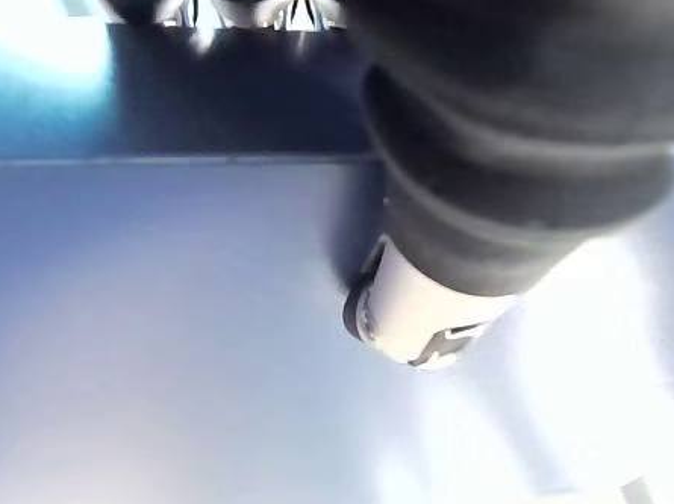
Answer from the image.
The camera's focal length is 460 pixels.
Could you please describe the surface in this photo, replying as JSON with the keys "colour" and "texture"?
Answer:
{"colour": "pale blue-grey", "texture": "smooth"}
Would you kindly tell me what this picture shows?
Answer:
A blurry close-up shows a dark, ribbed, rounded object with a white end section in front of a smooth bluish surface, with bright glare at the edges.
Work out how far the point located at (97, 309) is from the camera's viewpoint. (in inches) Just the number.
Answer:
3.5
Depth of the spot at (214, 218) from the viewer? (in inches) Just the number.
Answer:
3.0
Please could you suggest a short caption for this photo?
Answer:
Dark ribbed object with a white end
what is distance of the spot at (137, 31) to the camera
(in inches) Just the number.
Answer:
3.0
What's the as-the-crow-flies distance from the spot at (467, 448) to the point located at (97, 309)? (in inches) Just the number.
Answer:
8.2
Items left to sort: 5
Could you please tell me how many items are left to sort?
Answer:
5 items
